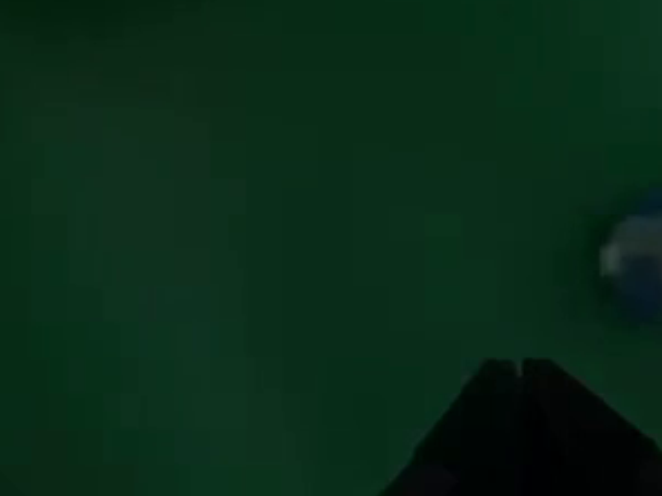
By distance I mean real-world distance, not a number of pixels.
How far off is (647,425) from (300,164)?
7.52 inches

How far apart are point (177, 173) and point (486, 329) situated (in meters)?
0.14

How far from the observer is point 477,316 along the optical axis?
0.31 m

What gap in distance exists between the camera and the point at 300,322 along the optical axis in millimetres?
305

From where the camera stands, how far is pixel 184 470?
302 mm

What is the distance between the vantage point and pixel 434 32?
31.1 centimetres

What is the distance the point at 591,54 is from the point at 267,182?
0.501ft

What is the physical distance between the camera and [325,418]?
1.000 feet

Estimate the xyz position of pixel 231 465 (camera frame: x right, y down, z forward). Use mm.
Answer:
(-39, 88, 303)

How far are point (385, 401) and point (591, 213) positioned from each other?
12.2 centimetres

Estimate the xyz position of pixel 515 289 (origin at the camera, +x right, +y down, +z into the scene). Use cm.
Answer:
(8.0, 1.8, 31.0)

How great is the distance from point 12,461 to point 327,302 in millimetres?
136

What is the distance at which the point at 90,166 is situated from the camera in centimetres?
30.3

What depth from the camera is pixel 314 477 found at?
30.4 cm

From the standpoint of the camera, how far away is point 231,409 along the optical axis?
0.30 metres

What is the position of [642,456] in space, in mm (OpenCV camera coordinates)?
(31, 21, 69)

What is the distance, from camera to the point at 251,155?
1.005 ft

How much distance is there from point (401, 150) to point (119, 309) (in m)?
0.13
